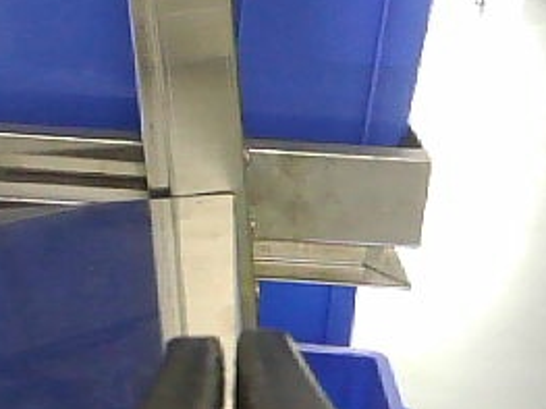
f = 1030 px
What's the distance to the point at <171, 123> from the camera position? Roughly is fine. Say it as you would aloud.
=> Sixty-six centimetres
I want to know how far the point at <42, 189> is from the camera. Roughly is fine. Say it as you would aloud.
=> Sixty-eight centimetres
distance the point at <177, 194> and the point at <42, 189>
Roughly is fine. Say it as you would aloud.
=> Nine centimetres
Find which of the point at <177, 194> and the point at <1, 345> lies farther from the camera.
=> The point at <177, 194>
